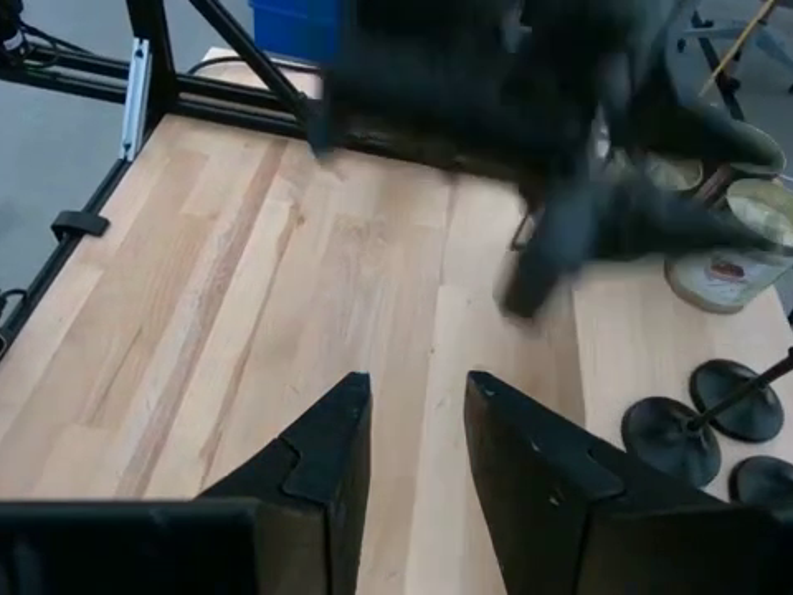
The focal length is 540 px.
From the jaws, how far left or right is the black candle stick holder at column 666, row 432, in centimetres? Reply in plain English.
Answer:
For the black candle stick holder at column 666, row 432: 20.5 centimetres to the right.
I'd like to know the vertical offset, gripper frame, from my fingers' line to the black candle stick holder at column 666, row 432. (in centimetres) Tell me briefly.
Answer:
Estimate: 16.5 centimetres down.
How much does the wrist need to advance for the fingertips to be even with the black candle stick holder at column 666, row 432, in centimetres? Tell me briefly.
Answer:
Approximately 22.6 centimetres.
